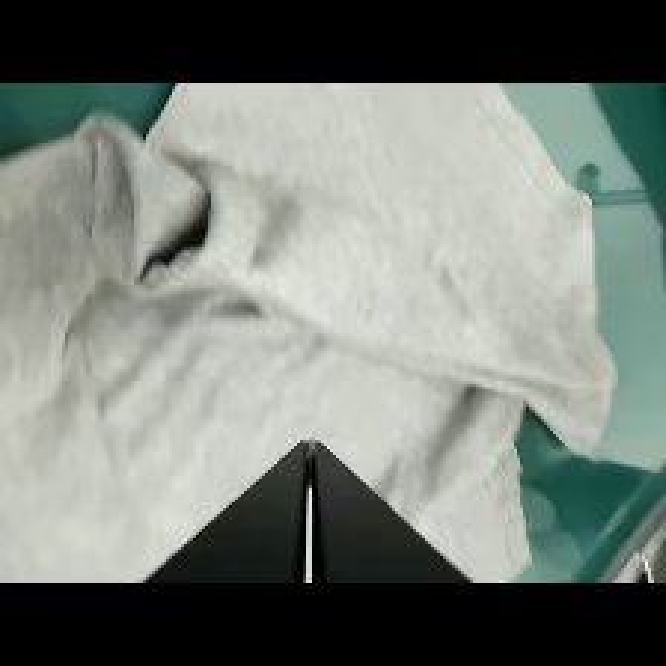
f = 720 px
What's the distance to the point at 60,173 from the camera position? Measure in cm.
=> About 30.1 cm.
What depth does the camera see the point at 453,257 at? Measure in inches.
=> Roughly 17.4 in.
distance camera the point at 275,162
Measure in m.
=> Close to 0.363 m.
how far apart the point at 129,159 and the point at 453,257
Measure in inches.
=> That's roughly 8.5 in.
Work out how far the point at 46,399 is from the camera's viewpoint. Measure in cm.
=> Maybe 31.3 cm.
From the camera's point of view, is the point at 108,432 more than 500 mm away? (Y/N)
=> N.
